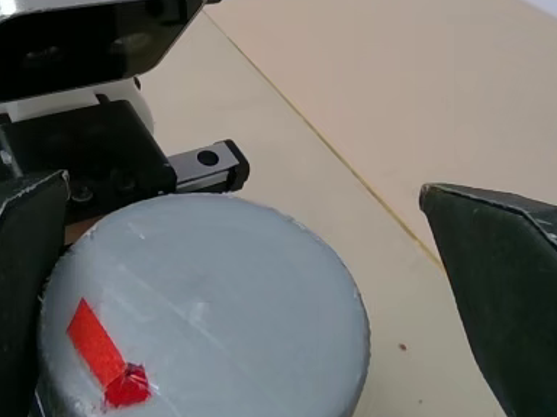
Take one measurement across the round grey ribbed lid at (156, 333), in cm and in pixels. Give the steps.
Actual span ≈ 4.5 cm
Edge pixels: (38, 345), (366, 313)
Span in pixels = sqrt((366 - 38)^2 + (345 - 313)^2) = 330 px
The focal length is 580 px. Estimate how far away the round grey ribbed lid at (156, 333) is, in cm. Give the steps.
Distance = focal length * actual span / span in pixels = 580 * 4.5 / 330 = 7.9 cm
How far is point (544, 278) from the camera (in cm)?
7.0
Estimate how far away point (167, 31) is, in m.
0.114
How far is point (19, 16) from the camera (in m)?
0.090
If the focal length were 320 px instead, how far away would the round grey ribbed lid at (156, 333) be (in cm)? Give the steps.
Distance = focal length * actual span / span in pixels = 320 * 4.5 / 330 = 4.4 cm
